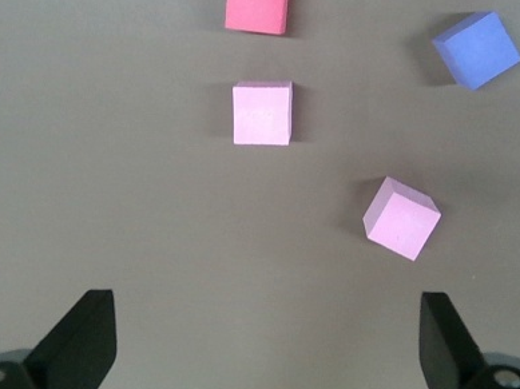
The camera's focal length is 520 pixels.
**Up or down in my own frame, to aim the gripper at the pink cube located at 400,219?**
down

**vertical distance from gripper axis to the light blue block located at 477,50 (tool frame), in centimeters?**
up: 10.8

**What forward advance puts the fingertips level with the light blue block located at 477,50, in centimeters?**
38.1

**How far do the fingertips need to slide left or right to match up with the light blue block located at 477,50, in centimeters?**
right: 19.4

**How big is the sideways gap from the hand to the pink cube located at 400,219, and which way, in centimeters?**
right: 12.1

